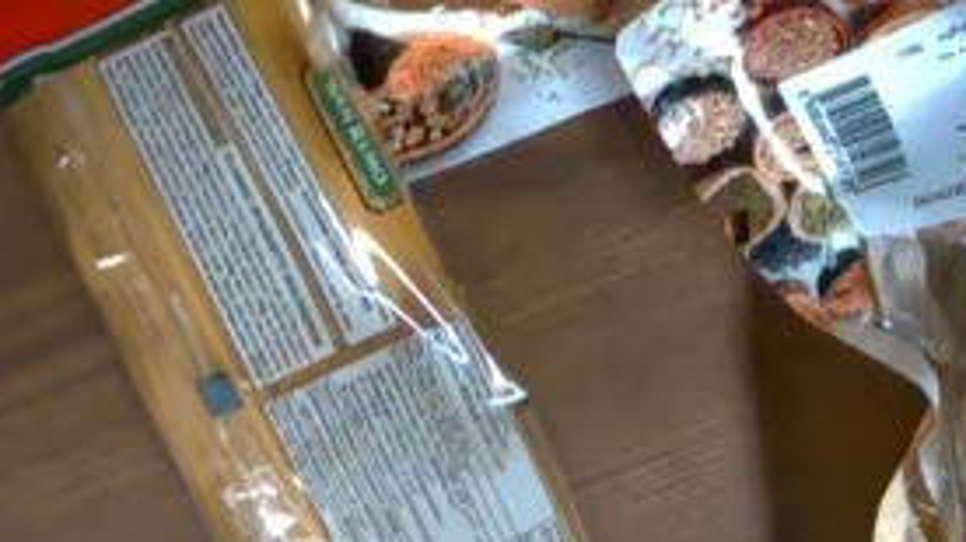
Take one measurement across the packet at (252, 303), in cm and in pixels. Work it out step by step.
Real size ≈ 7.1 cm
Edge pixels: (128, 360), (421, 228)
Size in pixels = sqrt((421 - 128)^2 + (360 - 228)^2) = 321 px
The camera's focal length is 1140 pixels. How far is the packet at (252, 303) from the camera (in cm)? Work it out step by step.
Depth = focal length * real size / size in pixels = 1140 * 7.1 / 321 = 25.2 cm
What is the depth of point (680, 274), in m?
0.276
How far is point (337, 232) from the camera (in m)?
0.231
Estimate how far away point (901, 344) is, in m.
0.236
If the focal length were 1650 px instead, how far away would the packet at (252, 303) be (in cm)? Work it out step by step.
Depth = focal length * real size / size in pixels = 1650 * 7.1 / 321 = 36.5 cm
